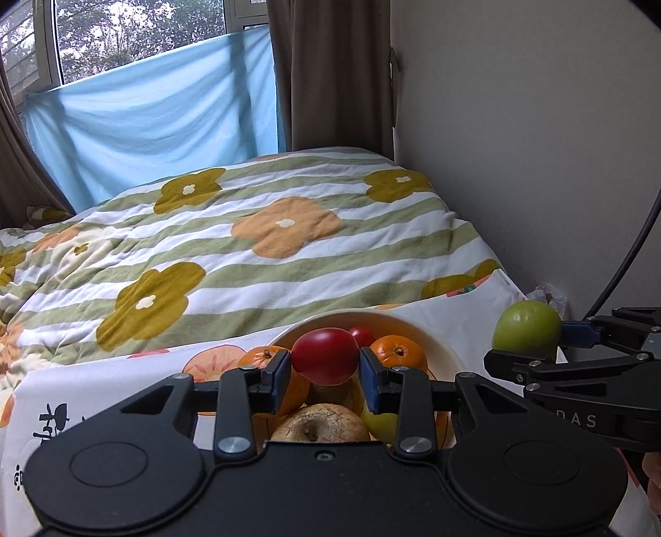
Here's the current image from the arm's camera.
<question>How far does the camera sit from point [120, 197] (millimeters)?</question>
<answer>991mm.</answer>
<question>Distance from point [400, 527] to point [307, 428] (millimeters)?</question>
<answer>165mm.</answer>
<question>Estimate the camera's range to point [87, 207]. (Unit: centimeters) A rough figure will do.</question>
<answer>122cm.</answer>
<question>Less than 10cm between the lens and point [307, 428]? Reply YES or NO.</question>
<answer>NO.</answer>
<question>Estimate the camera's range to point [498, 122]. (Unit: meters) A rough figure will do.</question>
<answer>0.69m.</answer>
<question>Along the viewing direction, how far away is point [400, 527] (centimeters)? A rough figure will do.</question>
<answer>4cm.</answer>
